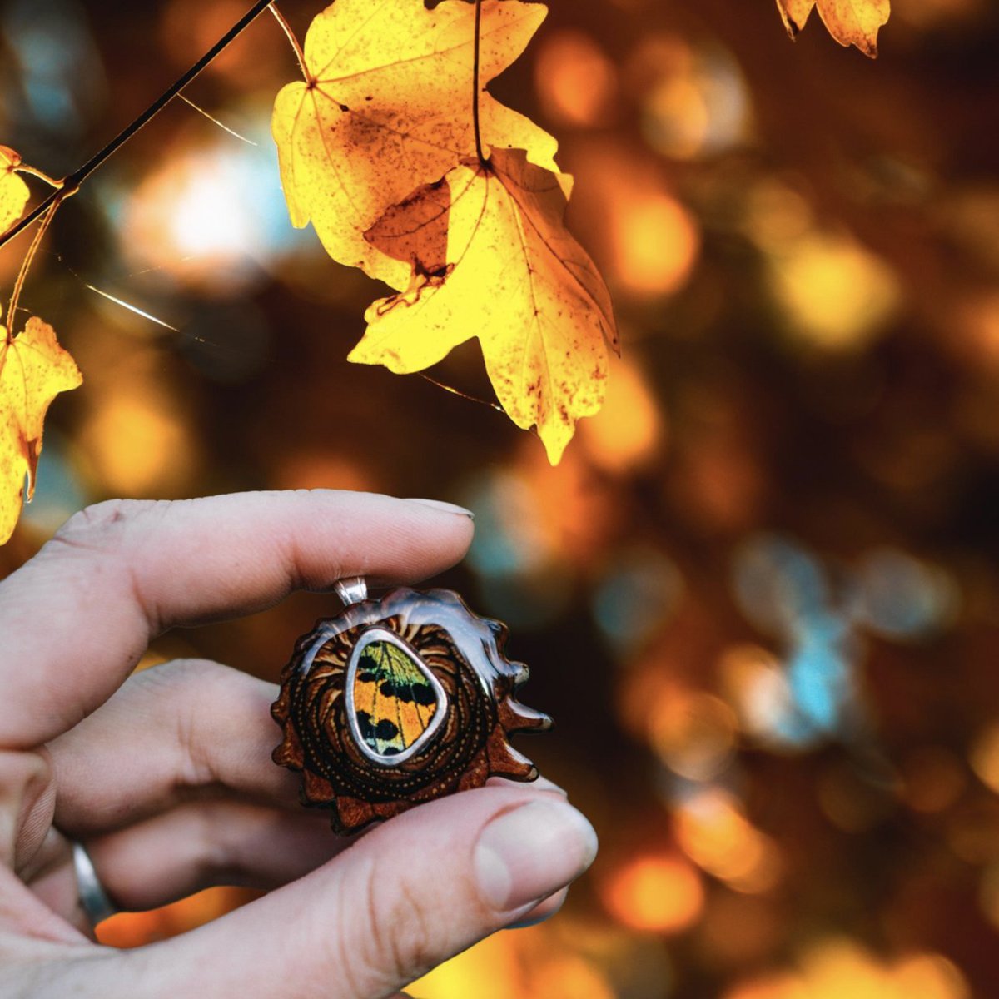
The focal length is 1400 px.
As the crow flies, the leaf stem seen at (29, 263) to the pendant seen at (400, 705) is 3.5 in.
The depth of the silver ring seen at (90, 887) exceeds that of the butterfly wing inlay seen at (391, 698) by 1.6 in.
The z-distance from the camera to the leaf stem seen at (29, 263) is 8.4 in.
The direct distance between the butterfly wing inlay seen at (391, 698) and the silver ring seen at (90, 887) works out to 3.0 in.
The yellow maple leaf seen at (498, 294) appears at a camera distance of 7.9 in.
